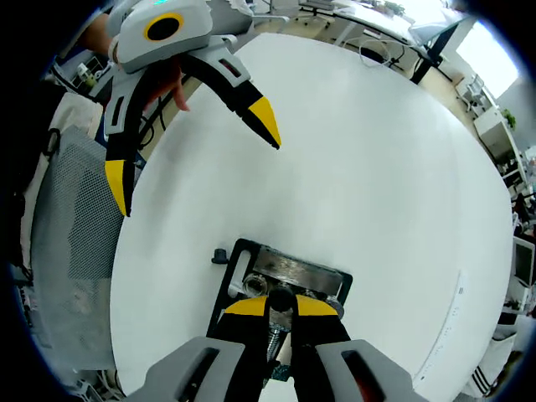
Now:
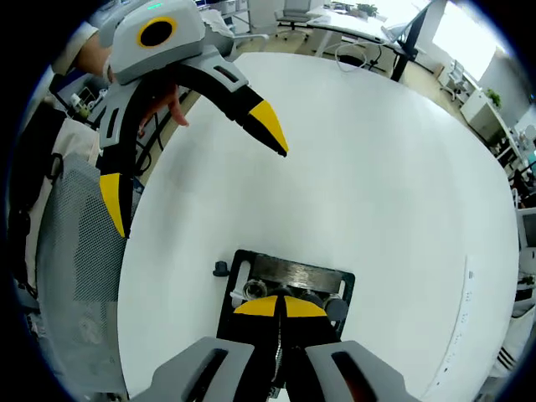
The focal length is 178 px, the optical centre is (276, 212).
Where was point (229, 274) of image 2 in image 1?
[227, 262]
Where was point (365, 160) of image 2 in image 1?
[373, 160]
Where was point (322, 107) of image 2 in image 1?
[335, 99]
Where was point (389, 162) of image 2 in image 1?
[396, 165]
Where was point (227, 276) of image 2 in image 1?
[225, 265]
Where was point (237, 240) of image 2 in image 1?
[236, 229]
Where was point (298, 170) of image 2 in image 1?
[305, 162]
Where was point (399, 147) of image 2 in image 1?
[408, 151]
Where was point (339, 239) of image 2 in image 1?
[339, 237]
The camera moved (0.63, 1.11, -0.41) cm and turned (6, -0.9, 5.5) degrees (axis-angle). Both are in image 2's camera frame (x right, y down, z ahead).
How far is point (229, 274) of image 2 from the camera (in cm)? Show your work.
In image 1: (227, 262)
Lens distortion: small
Corrected for the turn = (227, 262) rotated by (-6, 0.9, -5.5) degrees = (234, 287)
Disparity in y = 287 - 274 = 13 px
Pixels from centre = 287 - 212 = 75 px
Depth = (focal length * move down - pixels from centre * move ahead) / disparity = (178 * 1.11 - 75 * (-0.41)) / 13 = (197.58 - (-30.75)) / 13 = 228.33 / 13 = 17.6 cm
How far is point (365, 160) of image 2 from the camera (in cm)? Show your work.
In image 1: (373, 160)
Lens distortion: too large to triangulate
Depth: about 22.7 cm
